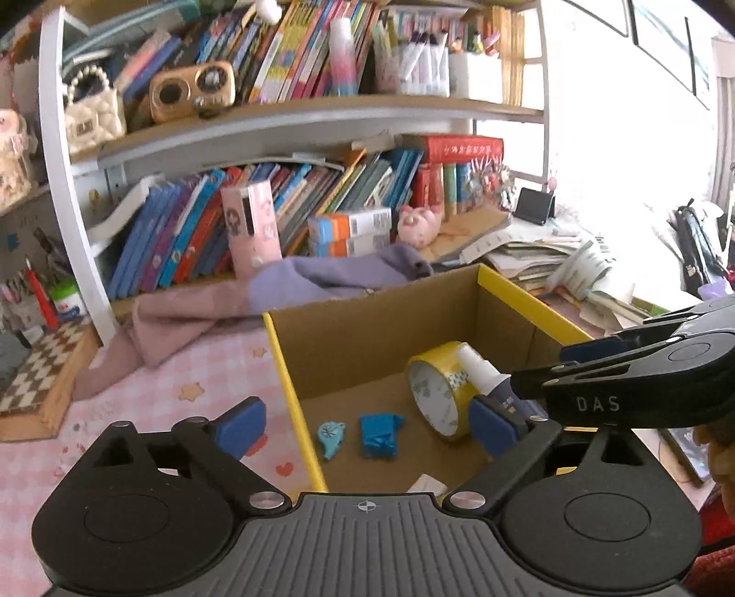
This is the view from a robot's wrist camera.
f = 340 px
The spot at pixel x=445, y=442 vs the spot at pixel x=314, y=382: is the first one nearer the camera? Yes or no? Yes
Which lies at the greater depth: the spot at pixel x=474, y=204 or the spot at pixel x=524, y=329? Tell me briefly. The spot at pixel x=474, y=204 is more distant.
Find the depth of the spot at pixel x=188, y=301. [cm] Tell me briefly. The camera is 46.7 centimeters from the spot at pixel x=188, y=301.
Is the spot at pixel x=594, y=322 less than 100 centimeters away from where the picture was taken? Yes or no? Yes
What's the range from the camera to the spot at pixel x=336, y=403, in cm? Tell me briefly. I'd say 36.5 centimeters.
